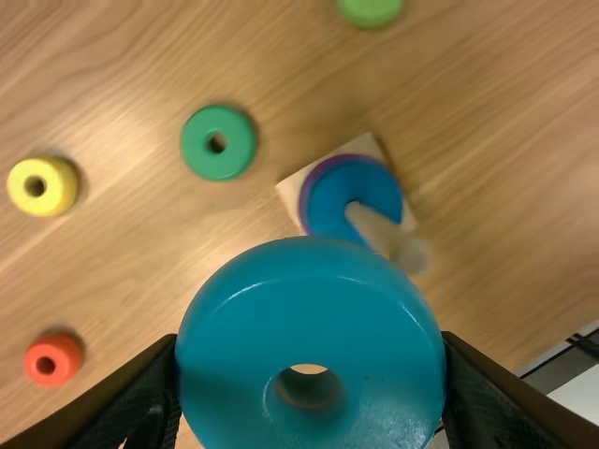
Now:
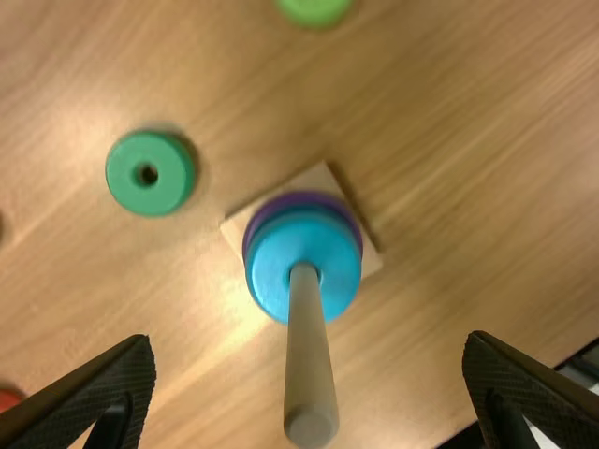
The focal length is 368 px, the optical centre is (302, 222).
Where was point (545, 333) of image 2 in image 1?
[557, 309]
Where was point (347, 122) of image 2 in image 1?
[390, 109]
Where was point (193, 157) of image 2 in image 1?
[255, 131]
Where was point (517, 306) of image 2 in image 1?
[532, 282]
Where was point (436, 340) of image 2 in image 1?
[459, 311]
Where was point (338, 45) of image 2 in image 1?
[386, 43]
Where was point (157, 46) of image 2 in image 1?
[232, 35]
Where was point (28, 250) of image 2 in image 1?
[100, 207]
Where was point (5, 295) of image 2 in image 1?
[75, 247]
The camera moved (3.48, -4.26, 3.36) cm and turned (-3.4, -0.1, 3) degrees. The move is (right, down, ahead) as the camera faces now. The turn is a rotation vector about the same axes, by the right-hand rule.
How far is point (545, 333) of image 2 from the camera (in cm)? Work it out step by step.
Match in image 1: (557, 309)
Lens distortion: small
Corrected for the turn = (557, 309) rotated by (3.4, 0.1, -3) degrees = (559, 273)
Shift in y = 273 - 333 = -60 px
Pixels from centre = 273 - 222 = 51 px
Depth = (focal length * move down - pixels from centre * move ahead) / shift = (368 * (-4.26) - 51 * 3.36) / (-60) = (-1567.68 - 171.36) / (-60) = -1739.04 / (-60) = 29.0 cm
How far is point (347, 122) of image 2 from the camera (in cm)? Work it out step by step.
Match in image 1: (390, 109)
Lens distortion: small
Corrected for the turn = (390, 109) rotated by (3.4, 0.1, -3) degrees = (386, 80)
Shift in y = 80 - 122 = -42 px
Pixels from centre = 80 - 222 = -142 px
Depth = (focal length * move down - pixels from centre * move ahead) / shift = (368 * (-4.26) - (-142) * 3.36) / (-42) = (-1567.68 - (-477.12)) / (-42) = -1090.56 / (-42) = 26.0 cm
